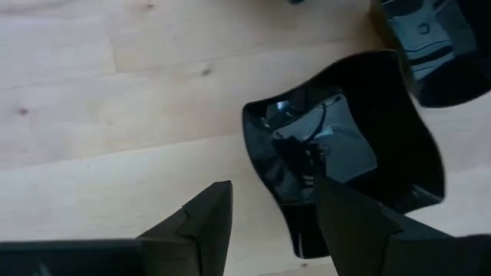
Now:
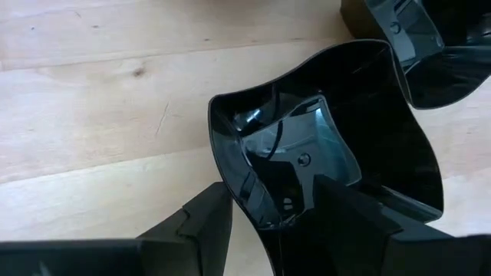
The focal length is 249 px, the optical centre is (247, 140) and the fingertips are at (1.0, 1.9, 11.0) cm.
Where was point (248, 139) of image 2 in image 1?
[278, 132]
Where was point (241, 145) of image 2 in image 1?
[270, 138]
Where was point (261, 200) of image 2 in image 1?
[285, 179]
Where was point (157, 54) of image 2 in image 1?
[221, 57]
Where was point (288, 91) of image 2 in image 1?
[312, 92]
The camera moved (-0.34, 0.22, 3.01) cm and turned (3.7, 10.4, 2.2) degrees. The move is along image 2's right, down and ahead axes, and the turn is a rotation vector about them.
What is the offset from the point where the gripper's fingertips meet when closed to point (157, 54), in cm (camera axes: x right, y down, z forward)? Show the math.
Same point in image 1: (221, 57)
Lens distortion: small
Without the rotation = (221, 57) rotated by (-3.7, -10.4, -2.2) degrees = (172, 74)
Parallax in y = 74 - 54 = 20 px
Pixels from centre = 74 - 140 = -66 px
Depth = (focal length * move down - pixels from centre * move ahead) / parallax = (249 * 0.22 - (-66) * 3.01) / 20 = (54.78 - (-198.66)) / 20 = 253.44 / 20 = 12.7 cm
Right of the camera = (x - centre x) * depth / focal length = (157 - 247) * 12.7 / 249 = -4.6 cm
Down from the camera = (y - centre y) * depth / focal length = (54 - 140) * 12.7 / 249 = -4.4 cm
Offset = (right, down, depth) - fingertips = (-4.6, -4.4, 12.7) - (1.0, 1.9, 11.0) = (-5.6, -6.3, 1.7) cm
Between the fingers? no
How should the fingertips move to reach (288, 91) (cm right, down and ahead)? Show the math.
Same point in image 1: (312, 92)
Lens distortion: too large to triangulate
Depth ≈ 12.2 cm
Right of the camera = (x - centre x) * depth / focal length = (288 - 247) * 12.2 / 249 = 2.0 cm
Down from the camera = (y - centre y) * depth / focal length = (91 - 140) * 12.2 / 249 = -2.4 cm
Offset = (right, down, depth) - fingertips = (2.0, -2.4, 12.2) - (1.0, 1.9, 11.0) = (1.0, -4.3, 1.2) cm
Between the fingers? no
